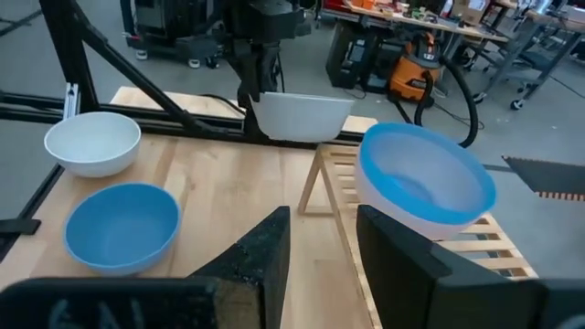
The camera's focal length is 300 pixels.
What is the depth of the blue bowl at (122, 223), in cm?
44.7
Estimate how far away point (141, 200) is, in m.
0.486
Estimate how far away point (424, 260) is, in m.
0.065
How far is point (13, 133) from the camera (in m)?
0.596
